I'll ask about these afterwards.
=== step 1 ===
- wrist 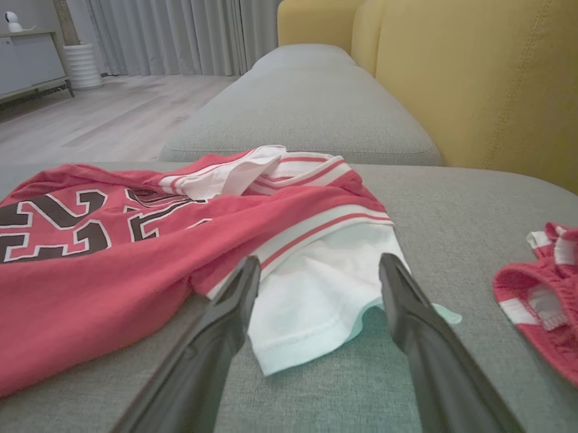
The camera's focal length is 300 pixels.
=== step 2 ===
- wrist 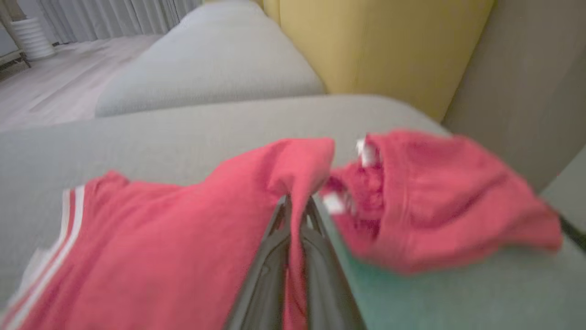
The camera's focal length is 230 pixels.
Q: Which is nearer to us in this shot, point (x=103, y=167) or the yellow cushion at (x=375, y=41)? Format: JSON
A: {"result": "point (x=103, y=167)"}
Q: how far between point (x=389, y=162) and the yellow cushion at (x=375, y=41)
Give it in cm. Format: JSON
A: {"result_cm": 40.4}
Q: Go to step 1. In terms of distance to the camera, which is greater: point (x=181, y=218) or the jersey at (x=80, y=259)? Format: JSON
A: {"result": "point (x=181, y=218)"}
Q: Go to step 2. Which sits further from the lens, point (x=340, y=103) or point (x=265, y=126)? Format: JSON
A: {"result": "point (x=340, y=103)"}
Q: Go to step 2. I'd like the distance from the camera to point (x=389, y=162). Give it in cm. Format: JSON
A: {"result_cm": 16.8}
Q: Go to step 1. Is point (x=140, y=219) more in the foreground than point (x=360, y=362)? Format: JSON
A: {"result": false}
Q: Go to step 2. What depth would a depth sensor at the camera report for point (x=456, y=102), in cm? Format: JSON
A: {"result_cm": 57.7}
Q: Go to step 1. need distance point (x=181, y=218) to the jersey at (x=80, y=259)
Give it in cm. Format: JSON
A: {"result_cm": 7.2}
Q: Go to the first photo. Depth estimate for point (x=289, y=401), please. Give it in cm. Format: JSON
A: {"result_cm": 13.4}
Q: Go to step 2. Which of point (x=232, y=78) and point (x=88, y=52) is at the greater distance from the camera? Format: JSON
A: {"result": "point (x=88, y=52)"}
